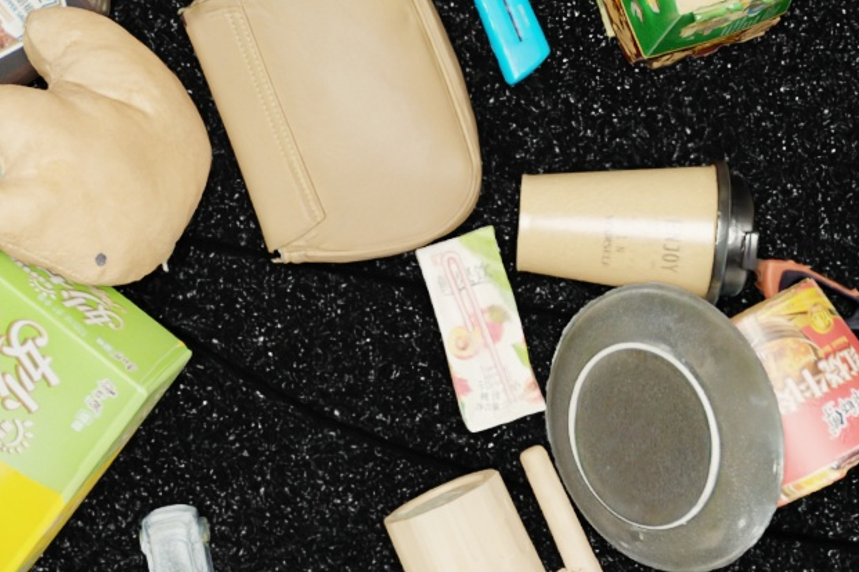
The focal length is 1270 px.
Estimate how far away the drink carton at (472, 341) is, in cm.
80.5
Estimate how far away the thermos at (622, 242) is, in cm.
79.2
